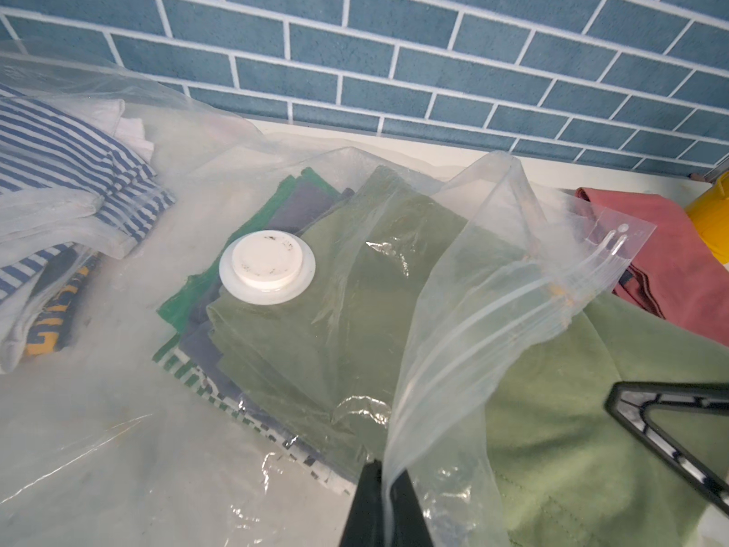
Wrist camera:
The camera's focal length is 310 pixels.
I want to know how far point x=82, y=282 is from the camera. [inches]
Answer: Estimated at 9.9 in.
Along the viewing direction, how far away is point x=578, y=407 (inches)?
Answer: Its depth is about 6.8 in.
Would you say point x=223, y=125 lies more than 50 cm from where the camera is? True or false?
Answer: false
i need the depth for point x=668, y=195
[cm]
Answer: That's 46.9 cm.
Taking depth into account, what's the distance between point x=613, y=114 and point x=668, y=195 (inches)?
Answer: Around 6.5 in, point to point.
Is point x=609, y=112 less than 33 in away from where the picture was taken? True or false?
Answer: true
